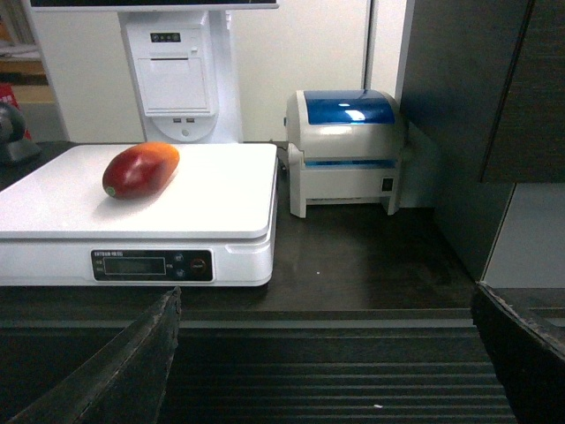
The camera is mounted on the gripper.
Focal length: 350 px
[INFO] nearest to cam (the printer at (x=345, y=147)|the surface at (x=533, y=212)): The surface at (x=533, y=212)
[INFO] nearest to cam (the surface at (x=453, y=129)|the surface at (x=144, y=345)): The surface at (x=144, y=345)
[INFO] the surface at (x=453, y=129) → the surface at (x=144, y=345) length: 35.0 cm
